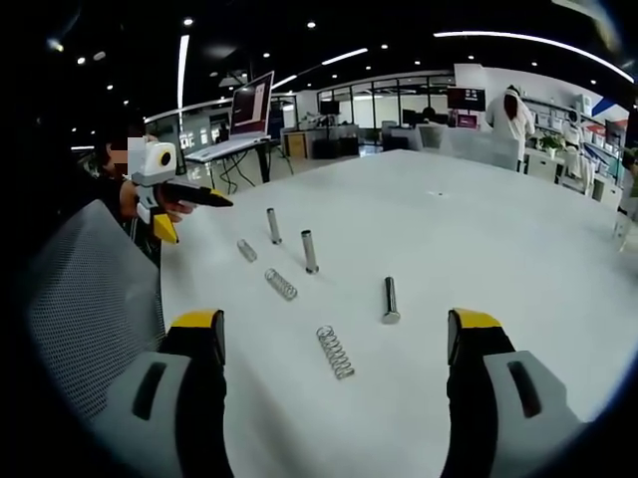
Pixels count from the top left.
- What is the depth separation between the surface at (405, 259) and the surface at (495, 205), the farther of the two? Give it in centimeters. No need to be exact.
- Around 17cm, I think.
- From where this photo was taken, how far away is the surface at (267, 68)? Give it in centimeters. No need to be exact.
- The depth is 392cm.
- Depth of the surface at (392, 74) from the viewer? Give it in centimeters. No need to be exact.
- Approximately 399cm.
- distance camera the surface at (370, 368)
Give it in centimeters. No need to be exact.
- It's about 15cm away.
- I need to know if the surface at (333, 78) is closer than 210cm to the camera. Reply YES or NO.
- NO
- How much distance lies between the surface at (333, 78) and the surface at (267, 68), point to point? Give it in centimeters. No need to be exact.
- My estimate is 185cm.
